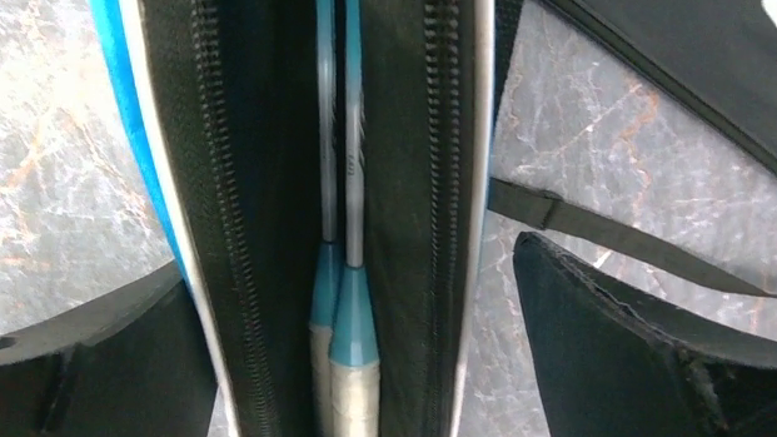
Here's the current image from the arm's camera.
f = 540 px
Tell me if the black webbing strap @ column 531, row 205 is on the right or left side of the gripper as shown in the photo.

Right.

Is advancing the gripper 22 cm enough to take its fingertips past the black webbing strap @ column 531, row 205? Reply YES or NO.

YES.

